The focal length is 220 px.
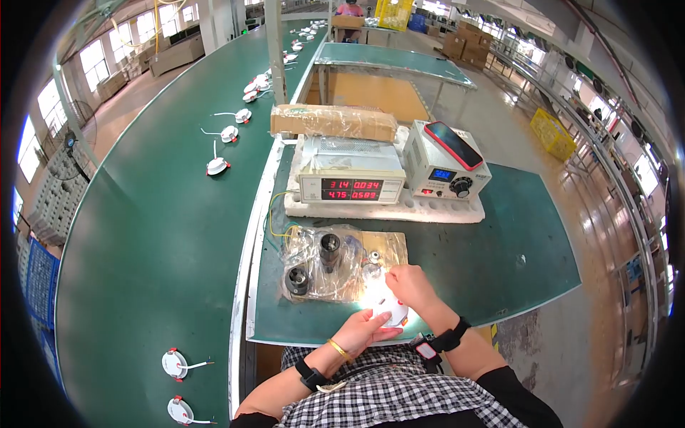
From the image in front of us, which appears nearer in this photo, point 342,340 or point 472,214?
point 342,340

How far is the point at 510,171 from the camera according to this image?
74.1 centimetres

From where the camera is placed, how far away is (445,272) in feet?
1.586

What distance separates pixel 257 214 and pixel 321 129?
0.885 ft

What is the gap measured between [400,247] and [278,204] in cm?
32.4

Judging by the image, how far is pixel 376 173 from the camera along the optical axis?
0.416 m

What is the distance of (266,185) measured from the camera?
0.585 m

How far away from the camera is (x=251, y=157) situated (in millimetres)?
667

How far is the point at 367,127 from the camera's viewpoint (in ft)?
1.566

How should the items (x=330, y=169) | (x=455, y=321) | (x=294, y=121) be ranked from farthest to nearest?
(x=294, y=121)
(x=330, y=169)
(x=455, y=321)

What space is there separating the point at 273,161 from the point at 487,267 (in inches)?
27.54

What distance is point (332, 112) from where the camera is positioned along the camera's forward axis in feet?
1.544

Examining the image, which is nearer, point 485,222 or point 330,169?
point 330,169

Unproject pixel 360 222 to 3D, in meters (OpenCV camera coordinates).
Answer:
(0.026, 0.020, 0.547)

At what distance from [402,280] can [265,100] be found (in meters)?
0.937

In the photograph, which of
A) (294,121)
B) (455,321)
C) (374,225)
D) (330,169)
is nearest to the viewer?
(455,321)

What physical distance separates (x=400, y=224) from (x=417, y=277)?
0.214 metres

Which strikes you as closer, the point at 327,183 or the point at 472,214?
the point at 327,183

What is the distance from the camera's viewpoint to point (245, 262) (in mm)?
470

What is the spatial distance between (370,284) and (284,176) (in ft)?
1.231

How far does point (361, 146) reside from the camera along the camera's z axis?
47.5cm

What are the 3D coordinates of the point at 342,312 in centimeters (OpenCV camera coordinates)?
(-1.6, 20.7, 43.0)

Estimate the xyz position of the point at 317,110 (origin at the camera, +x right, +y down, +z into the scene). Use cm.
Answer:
(-7.6, -24.6, 47.0)
